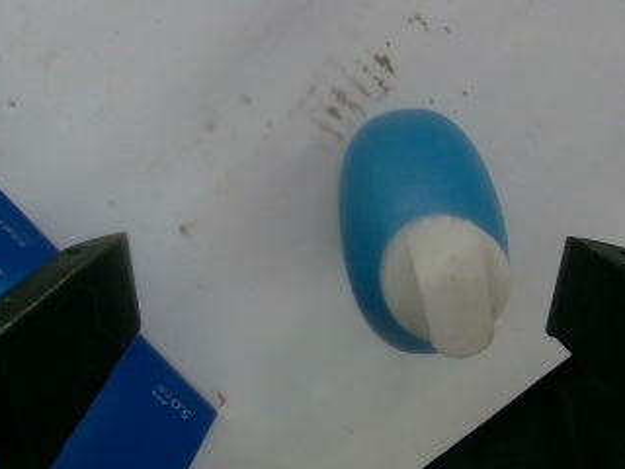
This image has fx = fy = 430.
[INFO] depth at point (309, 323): 31 centimetres
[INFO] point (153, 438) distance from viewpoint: 26 centimetres
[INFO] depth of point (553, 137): 28 centimetres
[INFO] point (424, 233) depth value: 11 centimetres
